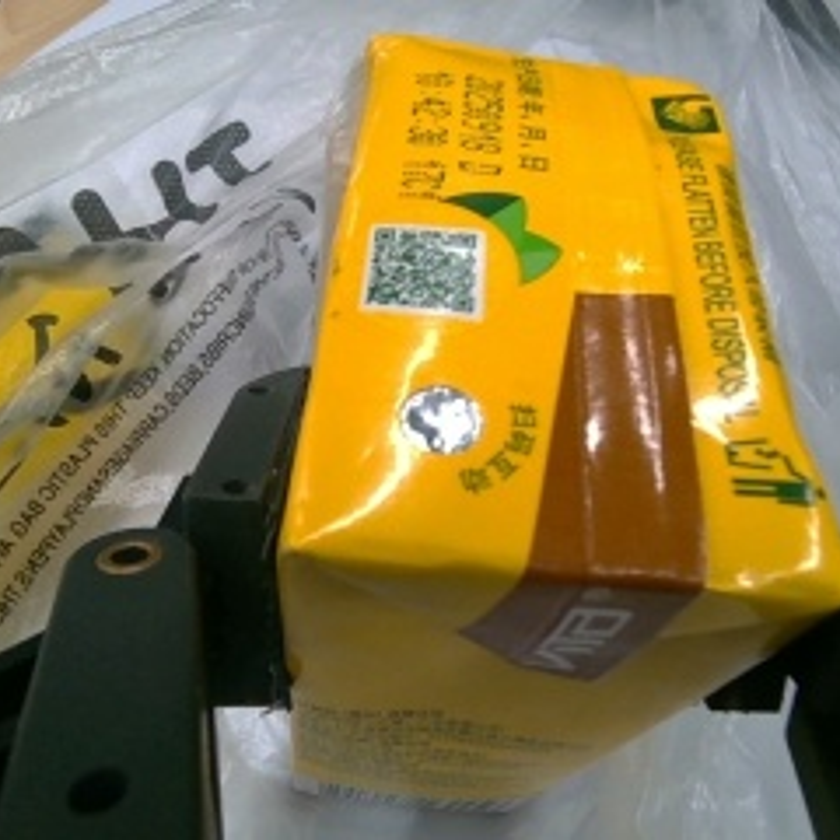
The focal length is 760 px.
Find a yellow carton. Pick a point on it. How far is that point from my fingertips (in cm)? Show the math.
Where the fingertips would meet: at (456, 433), depth ≈ 11.2 cm
Yellow carton: at (561, 537), depth ≈ 6.2 cm
Forward = object depth − fingertip depth = 6.2 − 11.2 = -5.0 cm
Right of the fingertips ≈ 0.4 cm
Down from the fingertips ≈ 0.8 cm
Straight-line distance = √(forward² + right² + down²) = √((-5.0)² + 0.4² + 0.8²) = 5.1 cm
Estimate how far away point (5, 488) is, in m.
0.140
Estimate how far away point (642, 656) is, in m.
0.072
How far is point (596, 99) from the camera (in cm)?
9.0
